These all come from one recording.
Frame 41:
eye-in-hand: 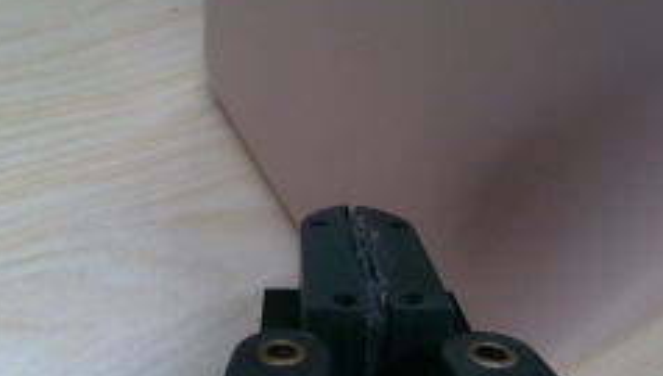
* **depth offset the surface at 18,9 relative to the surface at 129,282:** 66 millimeters
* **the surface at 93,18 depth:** 225 millimeters
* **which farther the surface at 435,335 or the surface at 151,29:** the surface at 151,29
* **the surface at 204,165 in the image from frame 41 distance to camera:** 187 millimeters
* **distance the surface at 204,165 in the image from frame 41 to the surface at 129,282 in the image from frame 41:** 47 millimeters
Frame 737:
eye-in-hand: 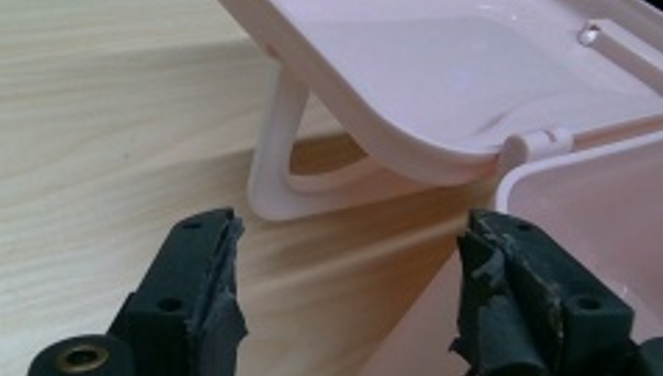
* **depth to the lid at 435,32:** 287 millimeters
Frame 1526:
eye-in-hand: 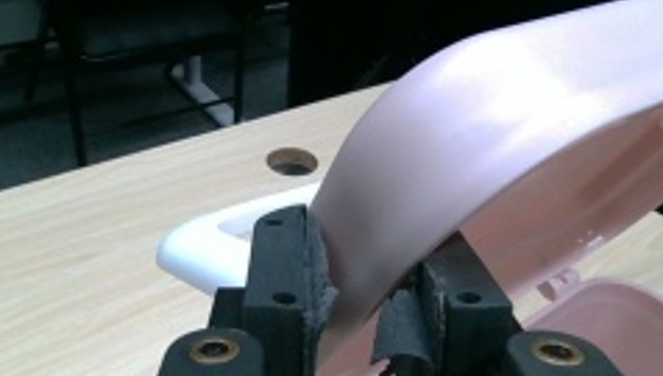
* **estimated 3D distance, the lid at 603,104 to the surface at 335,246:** 45 millimeters
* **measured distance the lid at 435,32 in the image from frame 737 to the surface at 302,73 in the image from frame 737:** 113 millimeters
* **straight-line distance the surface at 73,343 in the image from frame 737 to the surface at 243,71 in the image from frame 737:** 304 millimeters
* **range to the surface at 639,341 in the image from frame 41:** 178 millimeters
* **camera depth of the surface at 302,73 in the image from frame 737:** 196 millimeters
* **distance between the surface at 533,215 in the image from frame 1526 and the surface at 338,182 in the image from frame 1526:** 145 millimeters
